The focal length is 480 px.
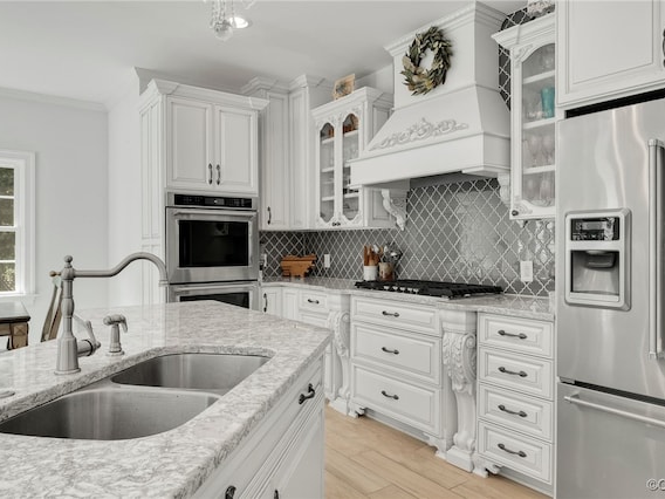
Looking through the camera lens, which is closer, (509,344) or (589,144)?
(589,144)

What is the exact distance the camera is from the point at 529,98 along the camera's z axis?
2753 millimetres

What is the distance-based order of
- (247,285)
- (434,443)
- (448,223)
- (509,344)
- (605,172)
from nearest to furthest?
(605,172) → (509,344) → (434,443) → (448,223) → (247,285)

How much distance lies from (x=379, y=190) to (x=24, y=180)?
11.6ft

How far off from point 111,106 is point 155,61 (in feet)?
4.30

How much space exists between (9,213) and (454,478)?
474 centimetres

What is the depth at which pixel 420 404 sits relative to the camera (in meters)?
2.96

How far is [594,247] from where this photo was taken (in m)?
1.96

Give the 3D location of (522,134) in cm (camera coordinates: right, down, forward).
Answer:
(110, -66, 275)

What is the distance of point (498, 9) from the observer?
3.07 m

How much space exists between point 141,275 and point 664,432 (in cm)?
381

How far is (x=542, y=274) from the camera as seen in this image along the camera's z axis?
9.55ft

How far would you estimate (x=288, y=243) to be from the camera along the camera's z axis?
495 centimetres

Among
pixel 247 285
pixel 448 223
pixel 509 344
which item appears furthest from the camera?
pixel 247 285

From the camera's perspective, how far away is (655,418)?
1794mm

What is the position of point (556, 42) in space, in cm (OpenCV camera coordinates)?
(102, -94, 217)

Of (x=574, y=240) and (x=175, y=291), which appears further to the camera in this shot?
(x=175, y=291)

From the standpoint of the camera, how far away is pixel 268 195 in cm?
447

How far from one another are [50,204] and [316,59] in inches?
121

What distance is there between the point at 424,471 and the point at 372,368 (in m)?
0.82

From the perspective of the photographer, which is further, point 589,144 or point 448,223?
point 448,223

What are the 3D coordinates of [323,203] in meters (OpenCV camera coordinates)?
(-0.08, -0.42, 4.35)

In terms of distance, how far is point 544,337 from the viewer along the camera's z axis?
7.51ft
